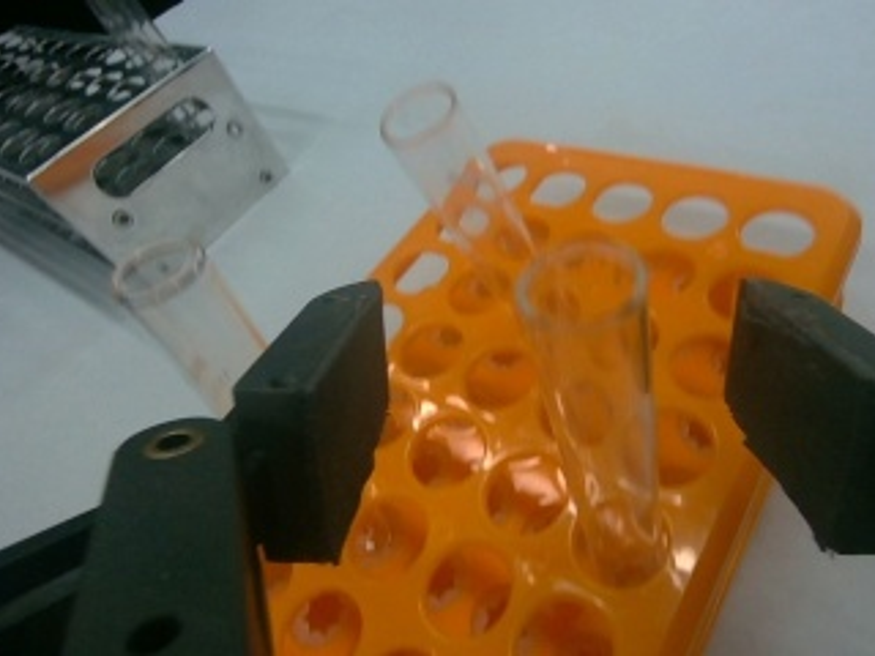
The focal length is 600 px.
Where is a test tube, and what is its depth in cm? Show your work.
Position in the image: (173, 288)
Endpoints: (165, 345), (229, 291)
Span in pixels = √((229 - 165)² + (345 - 291)²) = 84 px
Physical span ≈ 1.4 cm
Distance from the camera = focal length · physical span / span in pixels = 600 · 1.4 / 84 = 10.0 cm
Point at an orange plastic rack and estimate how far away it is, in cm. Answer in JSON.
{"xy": [463, 580], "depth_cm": 12.2}
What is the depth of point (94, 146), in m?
0.255
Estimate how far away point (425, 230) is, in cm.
19.1
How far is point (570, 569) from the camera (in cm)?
11.5
